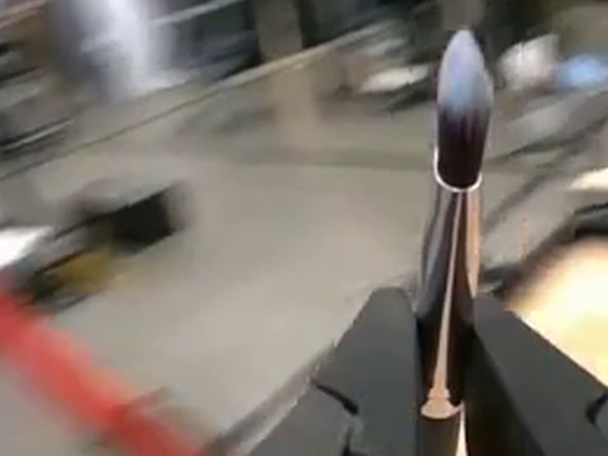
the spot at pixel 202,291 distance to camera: 9.1 feet
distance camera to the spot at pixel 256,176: 12.7 feet
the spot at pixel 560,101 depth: 10.1 feet
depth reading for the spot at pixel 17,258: 10.0 feet
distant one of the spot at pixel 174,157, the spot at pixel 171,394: the spot at pixel 174,157
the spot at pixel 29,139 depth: 13.7 feet
